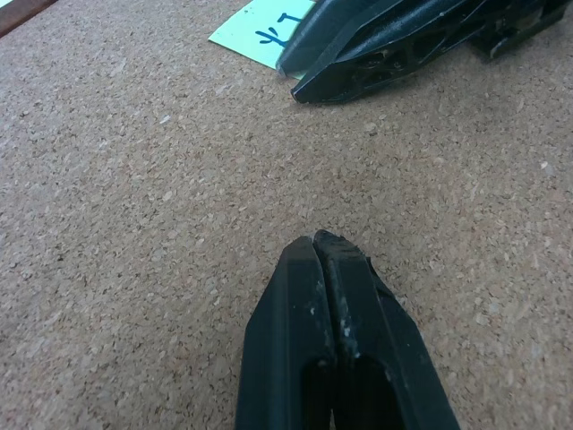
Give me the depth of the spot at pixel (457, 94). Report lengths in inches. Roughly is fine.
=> 5 in.
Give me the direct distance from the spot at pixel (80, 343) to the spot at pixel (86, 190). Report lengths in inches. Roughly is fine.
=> 2 in.
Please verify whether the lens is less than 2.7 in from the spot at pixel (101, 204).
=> No.
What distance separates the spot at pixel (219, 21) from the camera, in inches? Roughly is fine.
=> 7 in.
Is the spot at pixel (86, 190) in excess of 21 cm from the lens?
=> No.
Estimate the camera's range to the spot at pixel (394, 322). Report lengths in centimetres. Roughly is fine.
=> 7 cm.
